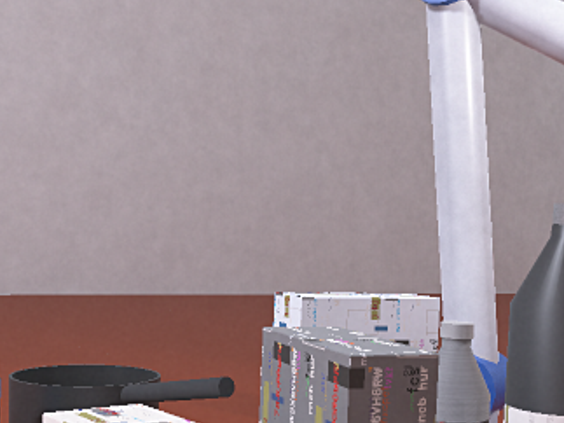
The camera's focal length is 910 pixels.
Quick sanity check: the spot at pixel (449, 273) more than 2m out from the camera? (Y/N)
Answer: N
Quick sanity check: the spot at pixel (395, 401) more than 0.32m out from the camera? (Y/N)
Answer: Y
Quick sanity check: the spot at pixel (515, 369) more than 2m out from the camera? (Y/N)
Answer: N
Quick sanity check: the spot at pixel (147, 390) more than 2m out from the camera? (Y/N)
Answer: N
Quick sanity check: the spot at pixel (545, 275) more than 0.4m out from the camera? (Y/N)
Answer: Y
